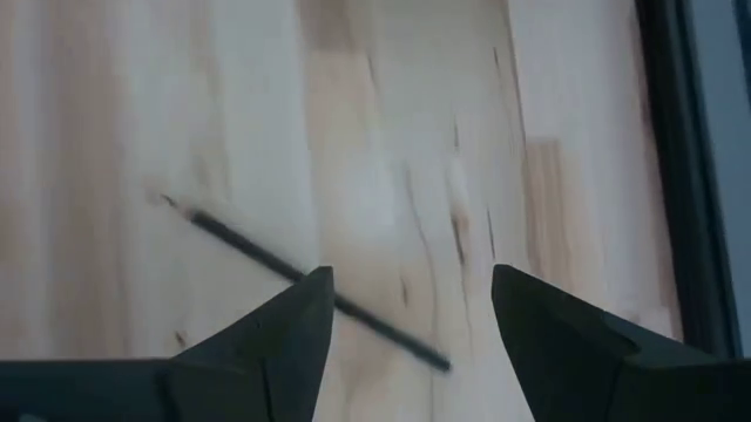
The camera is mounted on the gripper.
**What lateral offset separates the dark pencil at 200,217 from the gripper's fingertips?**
It comes to 4.0 inches to the left.

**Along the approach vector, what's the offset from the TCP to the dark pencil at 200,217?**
The dark pencil at 200,217 is 3.4 inches ahead.

